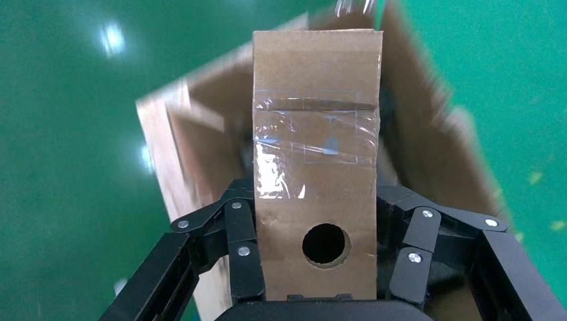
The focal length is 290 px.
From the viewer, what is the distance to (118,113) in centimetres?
58.2

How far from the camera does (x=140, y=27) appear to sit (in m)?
0.569

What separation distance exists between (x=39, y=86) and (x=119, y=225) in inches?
13.49

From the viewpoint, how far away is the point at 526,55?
446 millimetres

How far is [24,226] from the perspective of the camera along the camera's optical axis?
600mm

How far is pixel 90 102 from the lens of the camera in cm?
59.4

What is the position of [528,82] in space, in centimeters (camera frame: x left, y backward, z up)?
(-37.7, -44.5, 12.6)

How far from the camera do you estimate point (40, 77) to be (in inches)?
23.85

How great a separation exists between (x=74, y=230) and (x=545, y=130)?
857 mm

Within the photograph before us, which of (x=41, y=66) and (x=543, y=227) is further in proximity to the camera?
(x=41, y=66)

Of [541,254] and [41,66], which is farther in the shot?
[41,66]

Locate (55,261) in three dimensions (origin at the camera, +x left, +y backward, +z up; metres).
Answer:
(0.468, -0.589, -0.200)

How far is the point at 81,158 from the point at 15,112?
0.184 m

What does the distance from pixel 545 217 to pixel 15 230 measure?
975 mm

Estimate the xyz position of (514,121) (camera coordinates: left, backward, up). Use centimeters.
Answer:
(-35.8, -44.8, 6.6)

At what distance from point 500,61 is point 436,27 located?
11.1cm

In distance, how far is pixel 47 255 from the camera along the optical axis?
0.591 metres

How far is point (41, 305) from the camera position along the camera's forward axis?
1.949 ft

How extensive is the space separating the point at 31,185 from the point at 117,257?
0.797 feet

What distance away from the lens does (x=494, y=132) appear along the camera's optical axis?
17.83 inches
